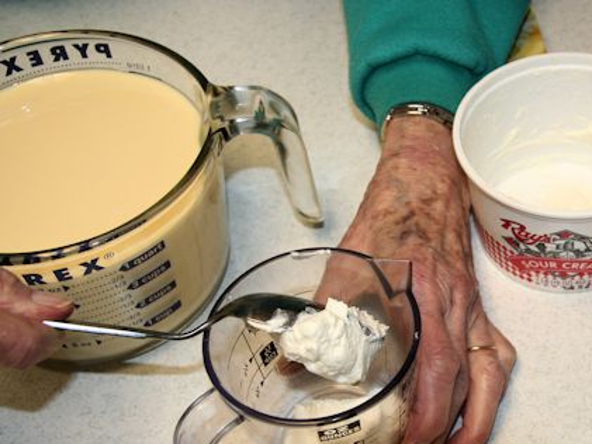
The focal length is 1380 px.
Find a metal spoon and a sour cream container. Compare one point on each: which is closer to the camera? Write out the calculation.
Metal spoon: pixel (238, 309), depth ≈ 59.5 cm
Sour cream container: pixel (568, 166), depth ≈ 74.5 cm
Depths: 59.5 < 74.5
Answer: metal spoon
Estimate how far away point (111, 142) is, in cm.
68.2
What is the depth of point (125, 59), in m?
0.701
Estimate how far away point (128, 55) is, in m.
0.698
